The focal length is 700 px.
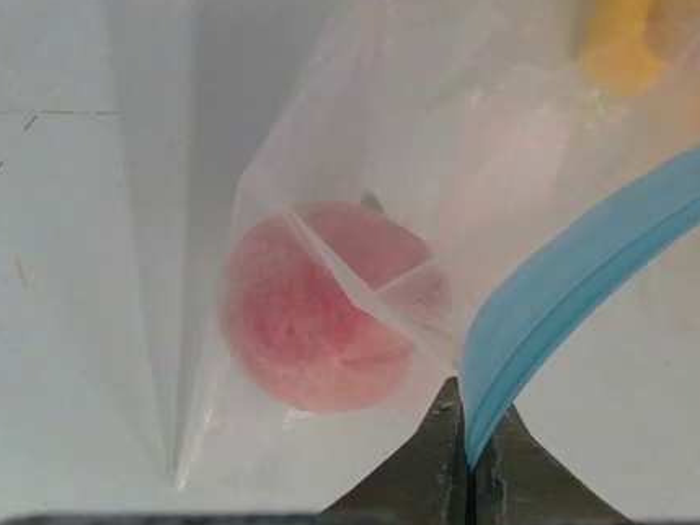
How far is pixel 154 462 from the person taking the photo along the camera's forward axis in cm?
29.5

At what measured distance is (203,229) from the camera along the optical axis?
29.3 cm

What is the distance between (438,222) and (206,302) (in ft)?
0.335

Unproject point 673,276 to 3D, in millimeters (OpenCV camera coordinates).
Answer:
(164, 6, 336)

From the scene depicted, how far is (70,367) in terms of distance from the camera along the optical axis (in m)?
0.287

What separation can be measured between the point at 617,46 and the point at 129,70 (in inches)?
8.35

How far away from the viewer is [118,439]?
0.957 feet

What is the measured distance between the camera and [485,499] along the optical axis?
0.274 ft

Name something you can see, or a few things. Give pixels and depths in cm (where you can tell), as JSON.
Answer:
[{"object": "pinkish peach", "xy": [315, 307]}, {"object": "clear zip-top bag", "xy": [439, 95]}, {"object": "teal zipper", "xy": [669, 191], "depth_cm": 10.3}]

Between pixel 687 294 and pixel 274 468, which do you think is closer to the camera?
pixel 274 468

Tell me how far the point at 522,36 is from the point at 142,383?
0.718 feet

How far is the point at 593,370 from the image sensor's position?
0.330m

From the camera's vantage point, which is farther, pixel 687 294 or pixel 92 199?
pixel 687 294

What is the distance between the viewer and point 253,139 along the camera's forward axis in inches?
11.62

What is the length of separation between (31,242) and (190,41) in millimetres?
95

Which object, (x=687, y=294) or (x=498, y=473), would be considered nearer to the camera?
(x=498, y=473)

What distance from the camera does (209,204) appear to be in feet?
0.962

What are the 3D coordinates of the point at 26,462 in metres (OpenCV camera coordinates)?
(-0.119, 0.076, 0.286)
